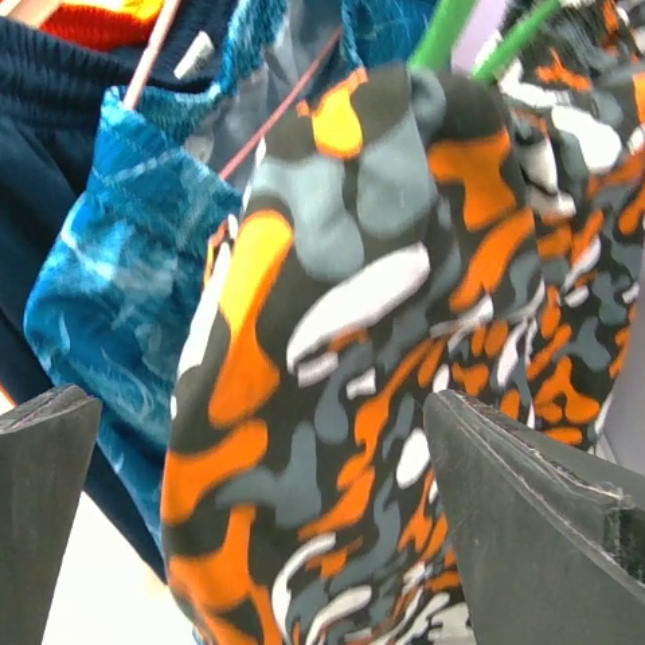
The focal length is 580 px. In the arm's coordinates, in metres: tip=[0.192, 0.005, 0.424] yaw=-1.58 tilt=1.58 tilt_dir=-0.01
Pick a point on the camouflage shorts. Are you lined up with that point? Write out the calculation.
Camouflage shorts: pixel (350, 403)
Going straight down, the gripper lands at: (262, 404)
Gap right in the image ≈ 0.023 m
Gap up in the image ≈ 0.012 m
Image right, in the arm's axes = (cos(yaw), sin(yaw)) = (cos(-1.58), sin(-1.58)) = (-0.009, -1.000)
Image up, in the arm's axes = (-sin(yaw), cos(yaw)) = (1.000, -0.009)
Move = gap right × image right + gap up × image up = 0.023 × (-0.009, -1.000) + 0.012 × (1.000, -0.009) = (0.012, -0.023) m
Goal = tip + move = (0.192, 0.005) + (0.012, -0.023) = (0.204, -0.018) m
Distance to move = √(0.012² + (-0.023)²) = 0.026 m
Lined up (within 0.02 m)? 0.026 ≥ 0.02, so no
